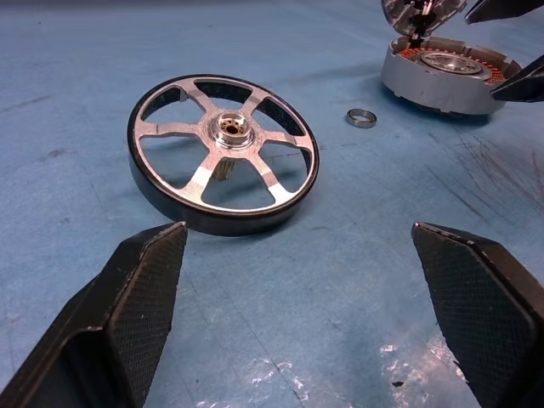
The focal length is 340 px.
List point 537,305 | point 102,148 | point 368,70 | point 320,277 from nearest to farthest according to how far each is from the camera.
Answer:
1. point 537,305
2. point 320,277
3. point 102,148
4. point 368,70

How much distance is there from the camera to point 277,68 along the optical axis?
11.22 inches

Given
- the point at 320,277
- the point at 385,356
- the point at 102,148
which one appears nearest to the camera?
the point at 385,356

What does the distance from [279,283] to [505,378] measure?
7.4 centimetres

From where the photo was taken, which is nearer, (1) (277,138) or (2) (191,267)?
(2) (191,267)

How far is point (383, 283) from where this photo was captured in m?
0.130

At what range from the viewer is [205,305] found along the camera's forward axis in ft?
0.376

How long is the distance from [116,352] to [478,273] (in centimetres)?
7.6

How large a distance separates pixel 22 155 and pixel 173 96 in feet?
0.265

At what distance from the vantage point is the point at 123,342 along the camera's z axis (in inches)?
2.47

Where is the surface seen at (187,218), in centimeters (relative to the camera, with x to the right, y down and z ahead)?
(-3.2, 0.5, 13.1)

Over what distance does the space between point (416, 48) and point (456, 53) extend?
0.036 m

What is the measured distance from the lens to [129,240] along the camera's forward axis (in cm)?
8.1

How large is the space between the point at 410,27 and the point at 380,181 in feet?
0.530

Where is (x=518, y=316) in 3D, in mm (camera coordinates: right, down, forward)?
(46, 20, 62)

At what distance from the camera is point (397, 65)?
0.239 meters

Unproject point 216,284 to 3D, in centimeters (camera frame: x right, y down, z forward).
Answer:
(-2.0, 2.8, 12.2)

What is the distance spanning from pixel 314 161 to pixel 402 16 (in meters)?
0.180

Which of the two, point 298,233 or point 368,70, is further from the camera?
point 368,70

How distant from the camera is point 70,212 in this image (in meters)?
0.141

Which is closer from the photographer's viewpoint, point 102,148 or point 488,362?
point 488,362

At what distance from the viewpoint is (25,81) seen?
226mm

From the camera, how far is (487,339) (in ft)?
0.231
